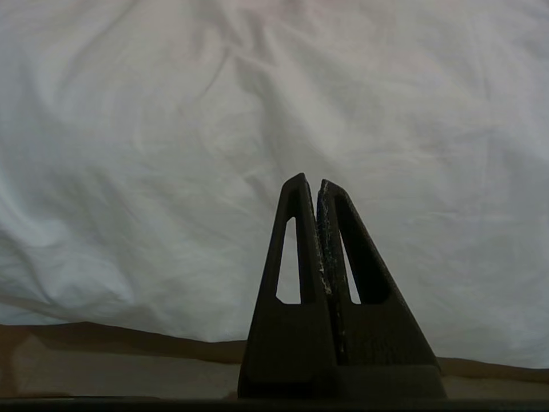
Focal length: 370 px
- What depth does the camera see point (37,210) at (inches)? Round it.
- It's 13 in away.
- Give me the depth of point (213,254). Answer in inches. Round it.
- Roughly 13 in from the viewpoint.
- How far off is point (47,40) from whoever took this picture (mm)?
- The depth is 361 mm.
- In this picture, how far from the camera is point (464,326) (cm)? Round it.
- It's 30 cm away.
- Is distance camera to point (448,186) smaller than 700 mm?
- yes
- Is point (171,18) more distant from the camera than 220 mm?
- yes
